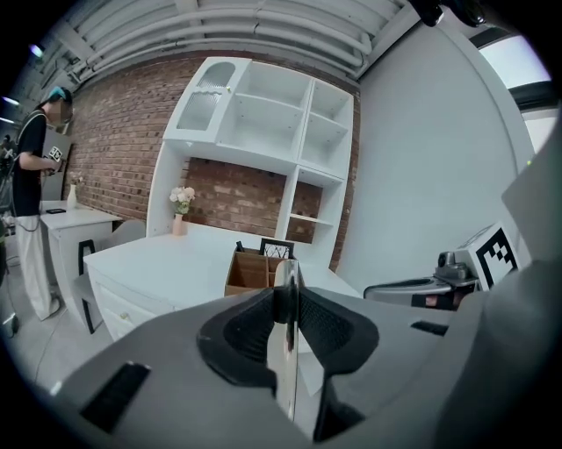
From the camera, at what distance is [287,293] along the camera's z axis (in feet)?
0.313

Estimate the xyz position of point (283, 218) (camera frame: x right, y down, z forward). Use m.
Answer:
(0.006, -0.025, 0.716)

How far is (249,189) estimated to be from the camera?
34.71 inches

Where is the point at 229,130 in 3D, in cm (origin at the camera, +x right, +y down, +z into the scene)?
(-30.5, -54.3, 64.9)

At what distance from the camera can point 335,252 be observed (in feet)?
3.468

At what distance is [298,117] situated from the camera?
647mm

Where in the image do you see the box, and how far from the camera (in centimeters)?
(248, 272), 37.1 centimeters

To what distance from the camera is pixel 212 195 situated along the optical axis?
839 mm

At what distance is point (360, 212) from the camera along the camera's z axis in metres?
0.945

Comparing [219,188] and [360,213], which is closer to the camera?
[219,188]

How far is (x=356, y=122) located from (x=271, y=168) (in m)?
1.022

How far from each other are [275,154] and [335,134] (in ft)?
1.551

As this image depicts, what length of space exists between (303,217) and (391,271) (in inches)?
24.46

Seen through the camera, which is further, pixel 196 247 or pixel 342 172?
pixel 342 172

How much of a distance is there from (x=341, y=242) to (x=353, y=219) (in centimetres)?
21.6

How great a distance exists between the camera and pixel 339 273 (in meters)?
1.037

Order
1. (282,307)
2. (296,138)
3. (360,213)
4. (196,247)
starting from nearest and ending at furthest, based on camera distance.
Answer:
(282,307), (196,247), (296,138), (360,213)

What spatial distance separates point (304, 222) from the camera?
3.228ft
